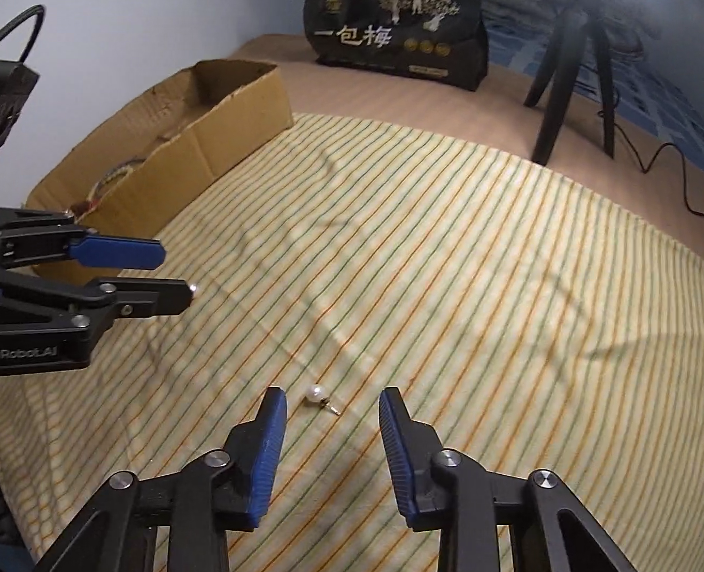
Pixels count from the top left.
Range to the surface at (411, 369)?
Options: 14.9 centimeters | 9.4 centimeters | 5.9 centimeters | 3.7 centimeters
14.9 centimeters
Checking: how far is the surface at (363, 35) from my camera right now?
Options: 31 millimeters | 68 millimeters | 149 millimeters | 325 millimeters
325 millimeters
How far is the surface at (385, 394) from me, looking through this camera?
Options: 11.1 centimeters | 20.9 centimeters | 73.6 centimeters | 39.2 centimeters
11.1 centimeters
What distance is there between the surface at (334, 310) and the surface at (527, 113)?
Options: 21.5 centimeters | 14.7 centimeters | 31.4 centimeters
31.4 centimeters
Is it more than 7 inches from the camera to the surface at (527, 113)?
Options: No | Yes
Yes
